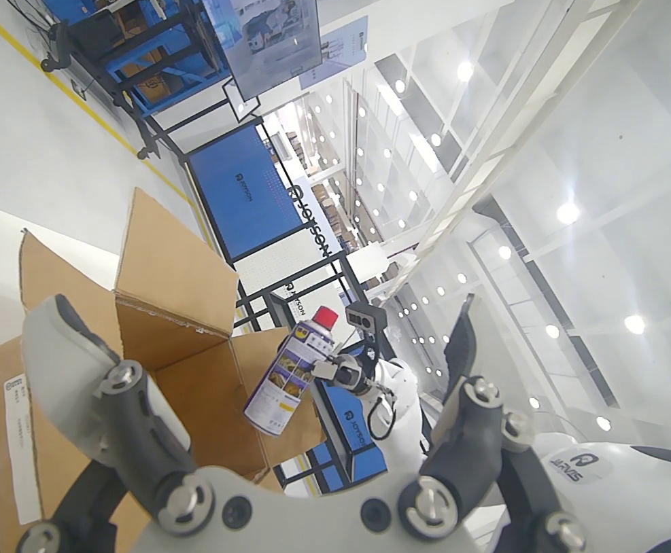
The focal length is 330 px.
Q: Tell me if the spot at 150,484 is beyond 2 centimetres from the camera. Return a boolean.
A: True
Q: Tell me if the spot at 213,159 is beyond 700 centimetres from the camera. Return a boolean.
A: False
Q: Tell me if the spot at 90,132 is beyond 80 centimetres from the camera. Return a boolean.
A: True
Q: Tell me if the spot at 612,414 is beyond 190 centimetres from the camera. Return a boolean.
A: True
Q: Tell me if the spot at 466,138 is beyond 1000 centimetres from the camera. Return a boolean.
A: False
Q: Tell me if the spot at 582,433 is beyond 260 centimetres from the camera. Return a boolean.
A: True
